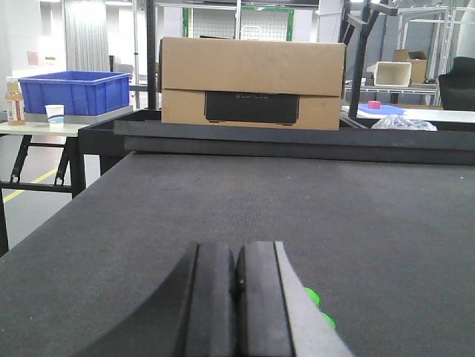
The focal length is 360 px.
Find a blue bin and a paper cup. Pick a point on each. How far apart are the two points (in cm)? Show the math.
Blue bin: pixel (73, 91), depth ≈ 145.5 cm
Paper cup: pixel (54, 113), depth ≈ 138.0 cm
Offset across the image ≈ 10.5 cm
Depth offset = 145.5 - 138.0 = 7.5 cm
Total distance = √(offset across the image² + depth offset²) = √(10.5² + 7.5²) = 12.9 cm
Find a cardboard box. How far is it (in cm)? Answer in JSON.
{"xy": [252, 82], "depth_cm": 91.4}
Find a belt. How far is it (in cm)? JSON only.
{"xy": [297, 201], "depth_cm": 65.4}
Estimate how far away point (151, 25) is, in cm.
175.9
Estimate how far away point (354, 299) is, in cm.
39.4
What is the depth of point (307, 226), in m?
0.561
